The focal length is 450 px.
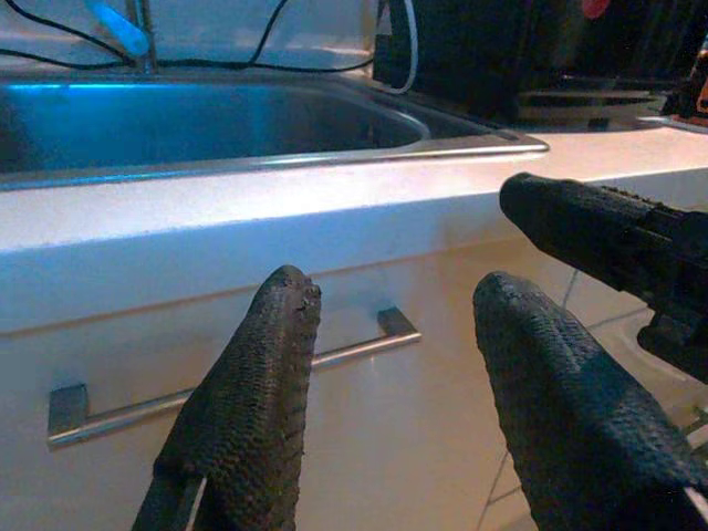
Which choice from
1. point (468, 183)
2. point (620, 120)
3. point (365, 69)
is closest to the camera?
point (468, 183)

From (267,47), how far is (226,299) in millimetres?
549

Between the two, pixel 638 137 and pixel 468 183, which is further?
pixel 638 137

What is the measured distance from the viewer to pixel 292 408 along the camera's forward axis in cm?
7.1

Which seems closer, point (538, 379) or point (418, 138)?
point (538, 379)

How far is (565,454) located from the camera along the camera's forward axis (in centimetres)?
6.2

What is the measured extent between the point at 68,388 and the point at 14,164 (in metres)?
0.405

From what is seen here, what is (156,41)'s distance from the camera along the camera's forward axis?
579 millimetres

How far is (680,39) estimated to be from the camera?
1.654 feet

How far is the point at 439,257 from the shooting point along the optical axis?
0.266m

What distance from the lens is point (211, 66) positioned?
0.616 meters

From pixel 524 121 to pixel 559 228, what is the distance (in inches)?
12.36

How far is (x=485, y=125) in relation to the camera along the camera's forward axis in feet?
1.416

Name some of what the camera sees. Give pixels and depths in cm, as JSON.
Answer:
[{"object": "cabinet handle", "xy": [151, 413], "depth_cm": 21.3}]

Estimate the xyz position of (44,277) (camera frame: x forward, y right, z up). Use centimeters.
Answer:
(16.7, -11.8, -0.4)

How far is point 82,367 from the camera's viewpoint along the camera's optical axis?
19.5 centimetres

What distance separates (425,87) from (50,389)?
1.585ft

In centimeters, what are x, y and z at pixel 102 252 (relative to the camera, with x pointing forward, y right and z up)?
(17.3, -10.0, 0.5)
